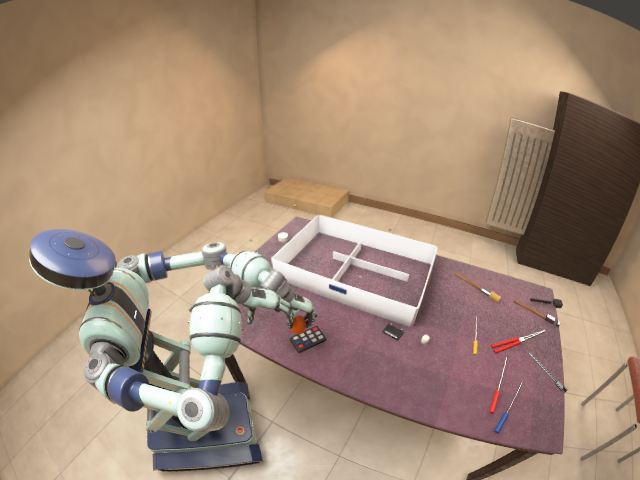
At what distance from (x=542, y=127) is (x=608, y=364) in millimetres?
2269

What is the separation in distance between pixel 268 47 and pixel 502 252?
3.803m

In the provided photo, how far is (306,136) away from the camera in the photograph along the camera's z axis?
356.1 centimetres

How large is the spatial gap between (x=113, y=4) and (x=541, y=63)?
395.0 cm

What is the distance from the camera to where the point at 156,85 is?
2.176m

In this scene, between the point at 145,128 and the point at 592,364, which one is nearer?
the point at 592,364

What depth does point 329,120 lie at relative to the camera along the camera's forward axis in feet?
10.793

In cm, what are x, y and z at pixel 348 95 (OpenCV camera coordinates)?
(32.9, -166.8, 300.4)

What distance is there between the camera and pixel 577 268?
2208mm

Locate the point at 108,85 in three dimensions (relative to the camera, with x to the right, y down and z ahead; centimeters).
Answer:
(-183.0, -133.7, 174.1)

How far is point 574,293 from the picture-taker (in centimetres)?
214.5

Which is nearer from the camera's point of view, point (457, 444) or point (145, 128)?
point (457, 444)

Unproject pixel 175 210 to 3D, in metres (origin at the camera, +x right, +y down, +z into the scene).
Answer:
(-1.606, -0.328, 2.892)

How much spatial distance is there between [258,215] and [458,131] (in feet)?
8.314

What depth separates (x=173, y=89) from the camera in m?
2.366

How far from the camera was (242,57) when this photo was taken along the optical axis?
3003 millimetres

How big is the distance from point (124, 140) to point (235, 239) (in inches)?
62.57

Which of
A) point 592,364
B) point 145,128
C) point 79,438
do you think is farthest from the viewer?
point 145,128

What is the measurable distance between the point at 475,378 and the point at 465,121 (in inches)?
101.05

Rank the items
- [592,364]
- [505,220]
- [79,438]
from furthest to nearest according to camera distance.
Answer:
1. [505,220]
2. [592,364]
3. [79,438]

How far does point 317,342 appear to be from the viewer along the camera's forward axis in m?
1.089

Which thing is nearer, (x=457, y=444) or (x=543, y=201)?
(x=457, y=444)

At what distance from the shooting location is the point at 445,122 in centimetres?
264.7
